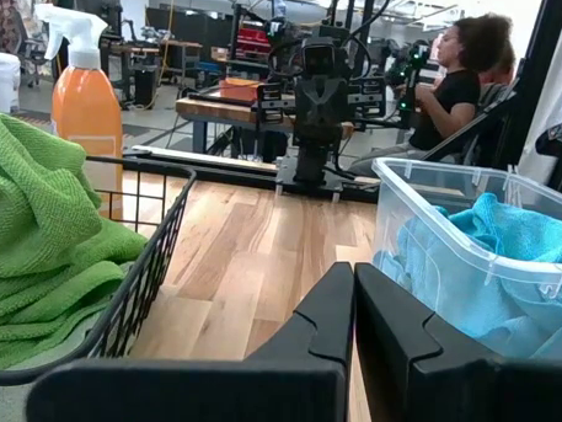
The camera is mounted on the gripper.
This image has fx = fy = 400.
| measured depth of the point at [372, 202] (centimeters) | 76.8 |
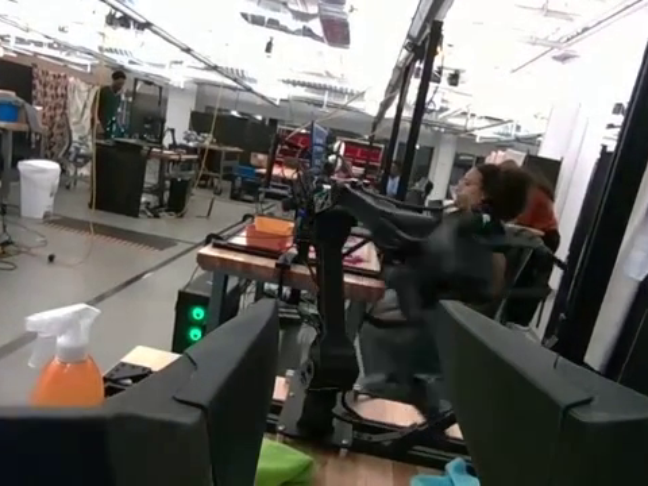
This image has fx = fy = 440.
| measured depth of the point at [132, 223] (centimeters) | 539.3 |
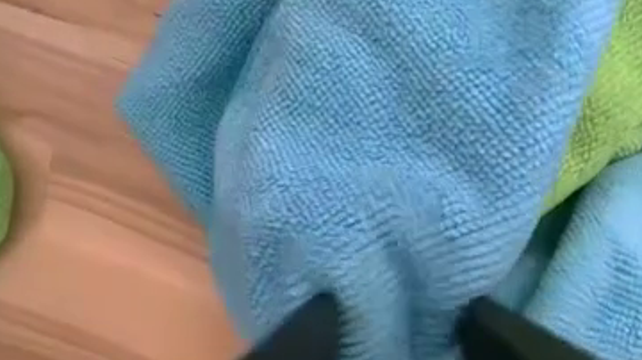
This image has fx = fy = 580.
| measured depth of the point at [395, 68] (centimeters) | 11.4 |
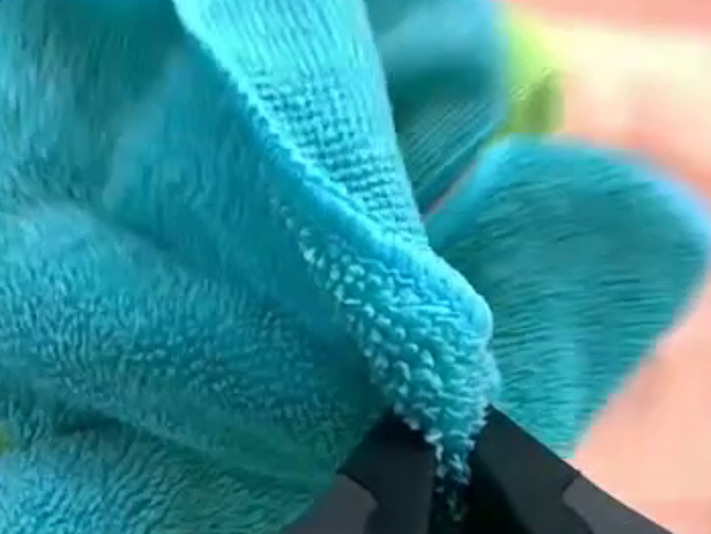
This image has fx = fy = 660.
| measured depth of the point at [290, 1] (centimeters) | 10.8 |
